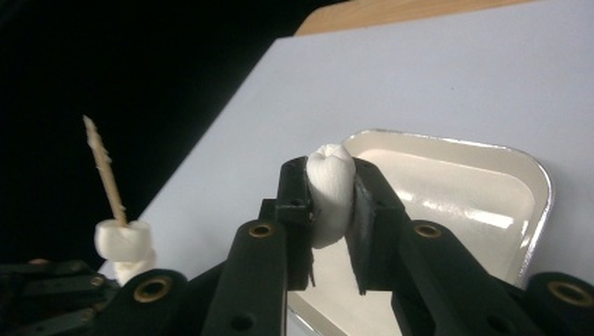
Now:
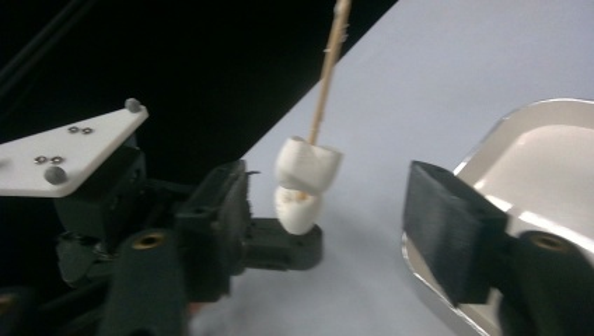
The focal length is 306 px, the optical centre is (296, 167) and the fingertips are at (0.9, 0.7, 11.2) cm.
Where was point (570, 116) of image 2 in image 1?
[380, 143]
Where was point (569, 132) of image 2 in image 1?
[382, 155]
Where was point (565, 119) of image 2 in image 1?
[378, 146]
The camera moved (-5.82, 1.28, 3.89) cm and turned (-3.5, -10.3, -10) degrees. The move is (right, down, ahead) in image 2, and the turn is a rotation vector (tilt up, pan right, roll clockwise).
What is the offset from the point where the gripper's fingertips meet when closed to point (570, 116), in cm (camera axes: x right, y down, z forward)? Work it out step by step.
Match in image 1: (380, 143)
Lens distortion: small
Corrected for the turn = (380, 143) rotated by (3.5, 10.3, 10) degrees = (448, 143)
Parallax in x = 448 - 570 = -122 px
Pixels from centre = 448 - 296 = 152 px
Depth = (focal length * move right - pixels from centre * move ahead) / parallax = (306 * (-5.82) - 152 * 3.89) / (-122) = (-1780.92 - 591.28) / (-122) = -2372.2 / (-122) = 19.4 cm
Right of the camera ≈ 17.6 cm
Down from the camera ≈ -3.3 cm
Offset = (right, down, depth) - fingertips = (17.6, -3.3, 19.4) - (0.9, 0.7, 11.2) = (16.7, -4.0, 8.2) cm
Between the fingers? no
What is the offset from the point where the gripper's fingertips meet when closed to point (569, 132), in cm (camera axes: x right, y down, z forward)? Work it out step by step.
Match in image 1: (382, 155)
Lens distortion: small
Corrected for the turn = (382, 155) rotated by (3.5, 10.3, 10) degrees = (448, 156)
Parallax in x = 448 - 569 = -121 px
Pixels from centre = 448 - 296 = 152 px
Depth = (focal length * move right - pixels from centre * move ahead) / parallax = (306 * (-5.82) - 152 * 3.89) / (-121) = (-1780.92 - 591.28) / (-121) = -2372.2 / (-121) = 19.6 cm
Right of the camera ≈ 17.7 cm
Down from the camera ≈ -2.3 cm
Offset = (right, down, depth) - fingertips = (17.7, -2.3, 19.6) - (0.9, 0.7, 11.2) = (16.8, -3.0, 8.4) cm
Between the fingers? no
